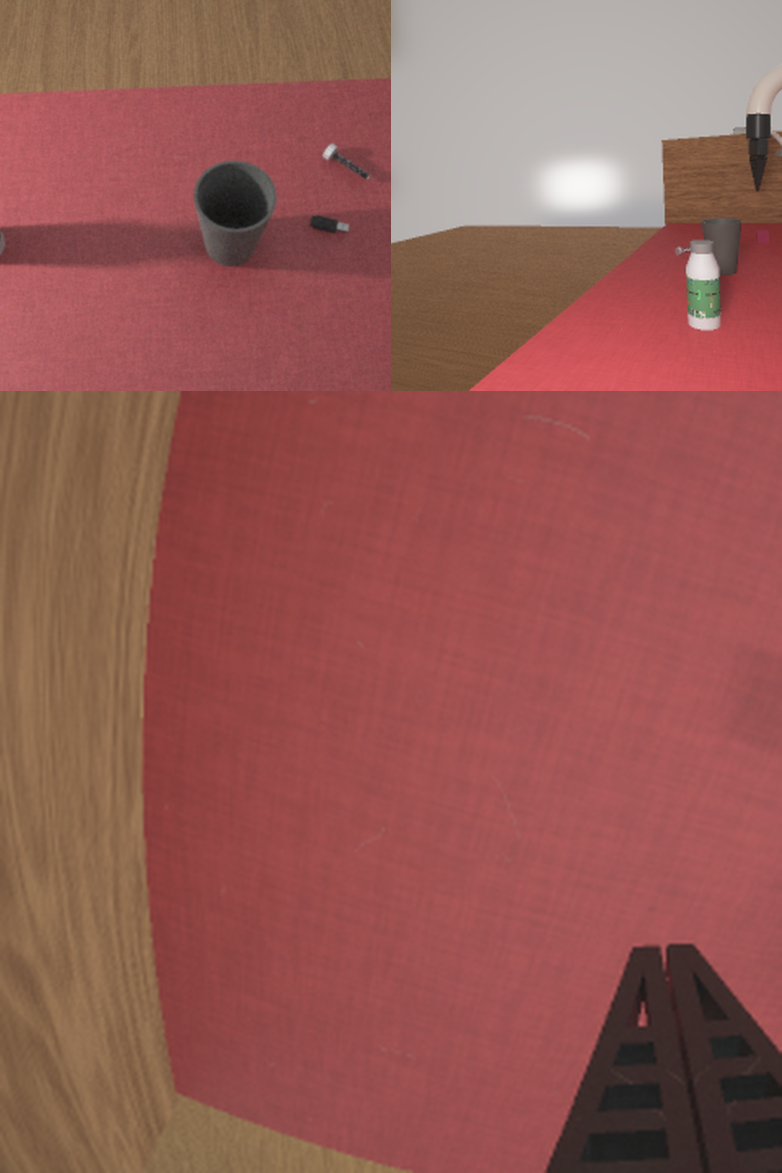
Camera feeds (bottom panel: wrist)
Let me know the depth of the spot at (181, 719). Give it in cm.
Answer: About 26.1 centimetres from the camera.
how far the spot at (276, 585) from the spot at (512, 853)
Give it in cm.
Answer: 12.3 centimetres
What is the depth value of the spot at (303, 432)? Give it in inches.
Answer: Around 7.9 inches.
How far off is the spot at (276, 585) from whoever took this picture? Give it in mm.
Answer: 226 millimetres or so.
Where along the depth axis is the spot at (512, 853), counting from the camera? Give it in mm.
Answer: 246 millimetres from the camera.
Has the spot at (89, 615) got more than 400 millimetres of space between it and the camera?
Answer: no
